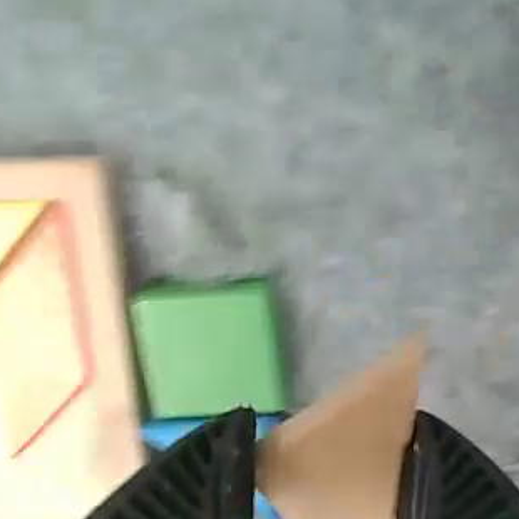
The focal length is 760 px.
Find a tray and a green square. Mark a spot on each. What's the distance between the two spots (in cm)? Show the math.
Tray: pixel (113, 303), depth ≈ 19.9 cm
Green square: pixel (208, 347), depth ≈ 20.4 cm
Gap across the image ≈ 2.7 cm
Depth gap = 20.4 − 19.9 = 0.5 cm
Total distance = √(gap across the image² + depth gap²) = √(2.7² + 0.5²) = 2.7 cm
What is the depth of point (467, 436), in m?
0.22
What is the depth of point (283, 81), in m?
0.19
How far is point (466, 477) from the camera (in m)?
0.11
